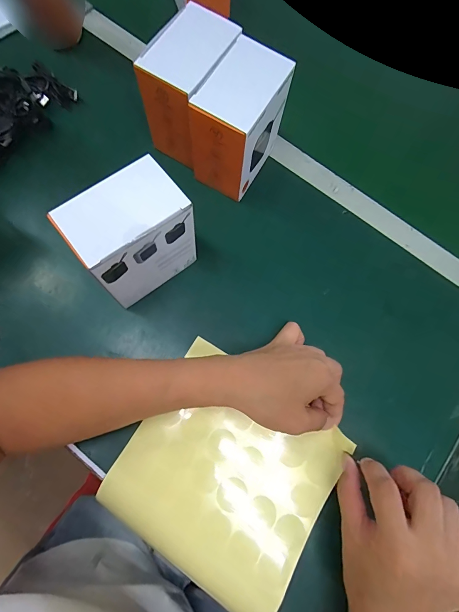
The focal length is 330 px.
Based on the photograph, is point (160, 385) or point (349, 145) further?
point (349, 145)

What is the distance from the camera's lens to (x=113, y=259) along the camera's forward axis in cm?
26.0

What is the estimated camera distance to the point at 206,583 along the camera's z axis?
0.295 metres

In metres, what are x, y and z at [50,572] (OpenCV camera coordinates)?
(-0.211, 0.316, 0.387)

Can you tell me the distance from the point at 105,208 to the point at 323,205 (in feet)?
0.866

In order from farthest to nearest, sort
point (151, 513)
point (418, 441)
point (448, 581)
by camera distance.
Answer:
point (418, 441), point (151, 513), point (448, 581)

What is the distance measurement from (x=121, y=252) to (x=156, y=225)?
0.117 ft

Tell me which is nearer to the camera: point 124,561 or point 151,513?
point 151,513

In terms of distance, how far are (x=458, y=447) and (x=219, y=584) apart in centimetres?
27.0

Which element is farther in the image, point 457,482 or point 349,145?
point 349,145

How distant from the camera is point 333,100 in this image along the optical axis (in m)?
0.800

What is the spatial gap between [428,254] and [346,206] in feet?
0.373

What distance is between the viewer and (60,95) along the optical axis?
41.8 cm

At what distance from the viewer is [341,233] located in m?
0.400

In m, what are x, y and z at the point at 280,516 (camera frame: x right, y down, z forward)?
(0.049, 0.199, 0.309)

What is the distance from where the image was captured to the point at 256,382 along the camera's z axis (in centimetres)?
26.1

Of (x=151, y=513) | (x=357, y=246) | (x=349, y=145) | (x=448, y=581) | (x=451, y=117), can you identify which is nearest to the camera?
(x=448, y=581)

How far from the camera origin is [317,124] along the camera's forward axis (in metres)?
0.828

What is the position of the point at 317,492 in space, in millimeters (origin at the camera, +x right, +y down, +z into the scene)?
(85, 180, 317)

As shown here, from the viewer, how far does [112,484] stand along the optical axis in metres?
0.309

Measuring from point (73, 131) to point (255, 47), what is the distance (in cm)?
25.3

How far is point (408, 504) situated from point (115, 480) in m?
0.253

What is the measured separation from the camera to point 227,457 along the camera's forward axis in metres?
0.320
